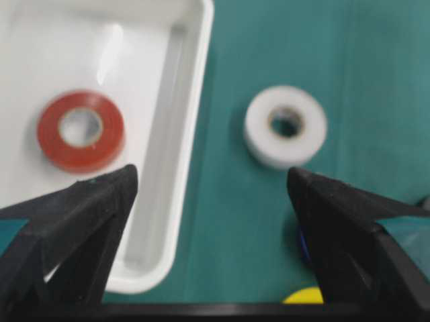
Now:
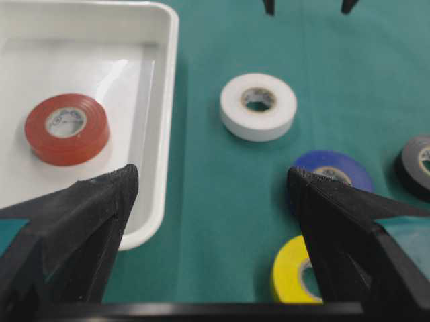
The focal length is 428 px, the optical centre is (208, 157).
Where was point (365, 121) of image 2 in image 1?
[392, 157]
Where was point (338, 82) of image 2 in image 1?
[372, 106]
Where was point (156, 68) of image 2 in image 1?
[182, 65]
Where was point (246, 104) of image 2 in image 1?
[273, 125]
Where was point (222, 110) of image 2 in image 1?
[246, 128]
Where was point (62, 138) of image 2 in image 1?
[76, 147]
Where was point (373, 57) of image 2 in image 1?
[415, 79]
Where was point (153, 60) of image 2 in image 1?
[179, 50]
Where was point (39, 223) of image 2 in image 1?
on the gripper
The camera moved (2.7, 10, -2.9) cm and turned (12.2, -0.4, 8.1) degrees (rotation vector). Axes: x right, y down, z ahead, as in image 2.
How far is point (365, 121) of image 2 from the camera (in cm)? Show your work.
In image 1: (392, 157)
Lens distortion: small
Without the rotation = (392, 157) rotated by (-12.2, 0.4, -8.1) degrees = (403, 222)
Shift in y = 222 − 121 = 101 px
Pixels from centre = 222 − 157 = 65 px
Depth = (focal length × move down − pixels from centre × move ahead) / shift = (428 × 10 − 65 × (-2.9)) / 101 = (4280 − (-188.5)) / 101 = 4468.5 / 101 = 44.2 cm
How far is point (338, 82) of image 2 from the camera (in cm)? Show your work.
In image 1: (372, 106)
Lens distortion: small
Without the rotation = (372, 106) rotated by (-12.2, 0.4, -8.1) degrees = (372, 174)
Shift in y = 174 − 82 = 92 px
Pixels from centre = 174 − 157 = 17 px
Depth = (focal length × move down − pixels from centre × move ahead) / shift = (428 × 10 − 17 × (-2.9)) / 92 = (4280 − (-49.3)) / 92 = 4329.3 / 92 = 47.1 cm
